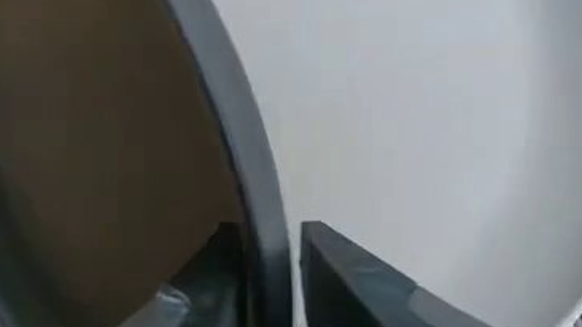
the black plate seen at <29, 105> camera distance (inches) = 6
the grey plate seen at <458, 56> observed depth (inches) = 6
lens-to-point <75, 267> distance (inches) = 6
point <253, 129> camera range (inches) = 3
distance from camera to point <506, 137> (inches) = 7
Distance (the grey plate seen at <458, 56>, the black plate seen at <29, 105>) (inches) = 5
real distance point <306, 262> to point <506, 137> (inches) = 4
